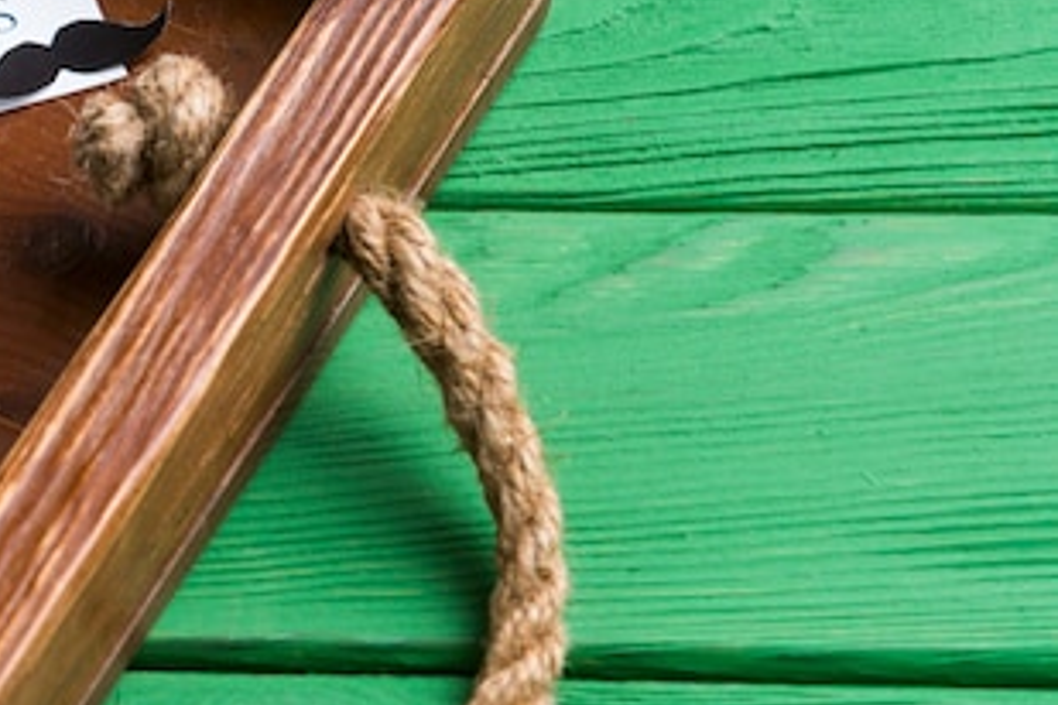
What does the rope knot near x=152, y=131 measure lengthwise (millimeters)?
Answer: I make the rope knot near x=152, y=131 about 26 mm.
